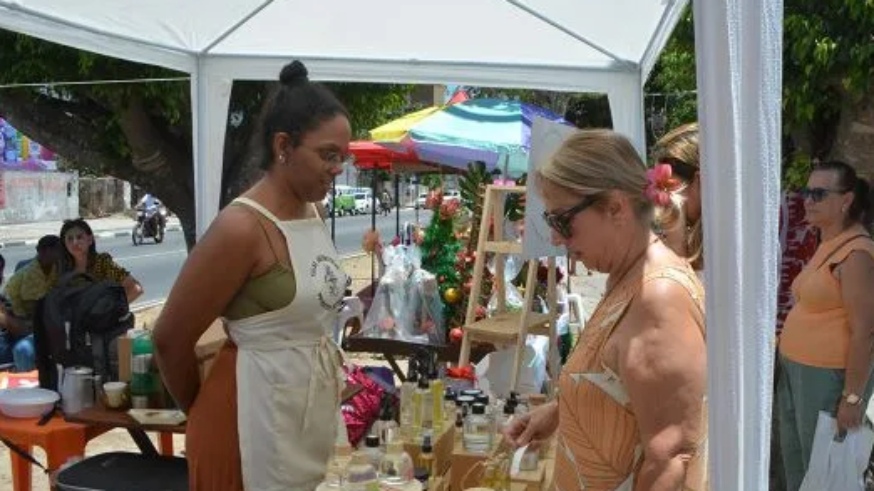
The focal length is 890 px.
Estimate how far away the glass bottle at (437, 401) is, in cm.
280.4
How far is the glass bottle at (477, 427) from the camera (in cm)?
264.3
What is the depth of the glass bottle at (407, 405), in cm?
276.9
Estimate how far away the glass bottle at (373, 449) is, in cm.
217.4
